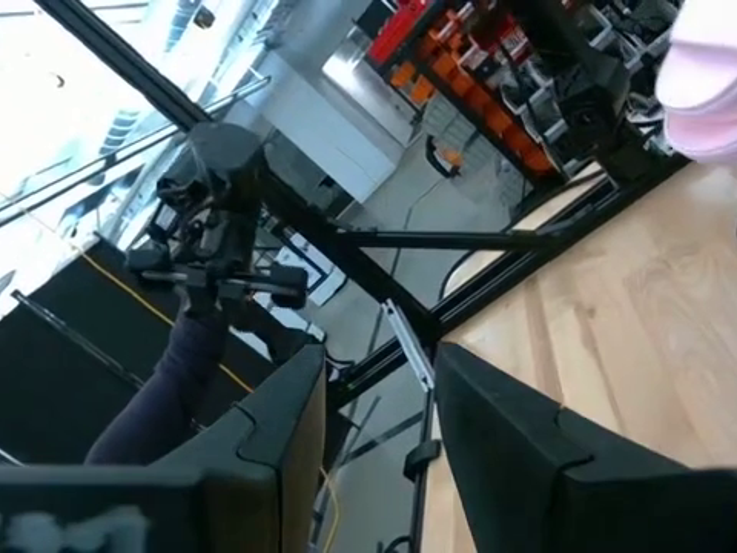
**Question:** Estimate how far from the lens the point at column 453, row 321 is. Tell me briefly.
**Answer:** It's roughly 30.3 in from the lens.

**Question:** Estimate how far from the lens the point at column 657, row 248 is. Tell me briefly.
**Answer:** It's roughly 21.4 in from the lens.

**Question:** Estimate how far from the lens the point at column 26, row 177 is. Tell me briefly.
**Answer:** It's roughly 128.2 in from the lens.

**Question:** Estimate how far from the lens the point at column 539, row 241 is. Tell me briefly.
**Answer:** It's roughly 27.1 in from the lens.

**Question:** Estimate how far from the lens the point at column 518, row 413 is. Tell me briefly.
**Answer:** It's roughly 2.9 in from the lens.

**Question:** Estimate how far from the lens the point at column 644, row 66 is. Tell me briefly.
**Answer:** It's roughly 82.4 in from the lens.

